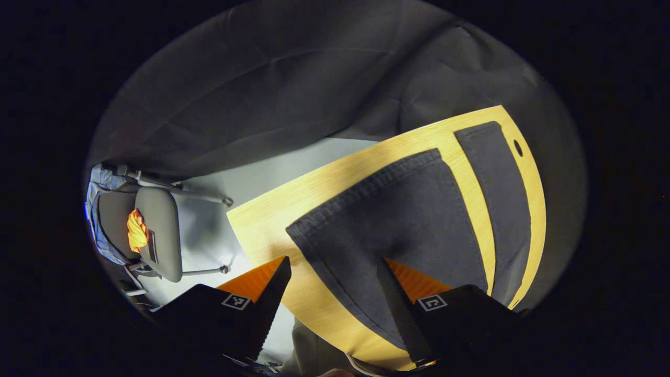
Q: How far is the surface at x=281, y=248 from where the picture was taken?
A: ~17.7 cm.
Q: How far is the surface at x=438, y=301 from where the picture was taken?
A: ~6.0 cm.
Q: How far is the surface at x=233, y=184 from where the picture was taken?
A: ~101.0 cm.
Q: How far is the surface at x=244, y=173 from where the picture was taken?
A: ~100.8 cm.
Q: How far is the surface at x=241, y=187 from where the picture was taken?
A: ~100.5 cm.
Q: How far is the surface at x=220, y=250 from where the picture was taken?
A: ~94.7 cm.
Q: Tell me how far into the scene the surface at x=193, y=206 sits, measured from the camera.
A: ~97.1 cm.
Q: Kindly provide the distance between the surface at x=438, y=301 and the surface at x=281, y=248.
A: ~16.7 cm.
